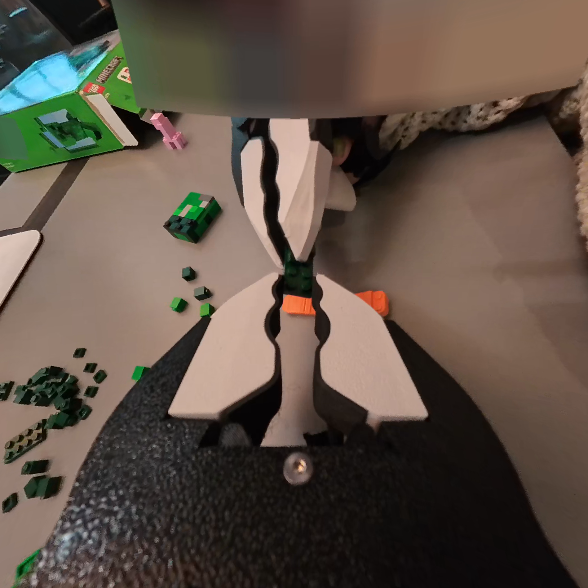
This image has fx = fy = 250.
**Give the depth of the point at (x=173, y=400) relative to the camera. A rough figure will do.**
0.07 m

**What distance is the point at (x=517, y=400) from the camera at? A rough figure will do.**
0.13 m

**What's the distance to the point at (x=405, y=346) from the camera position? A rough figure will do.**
0.08 m

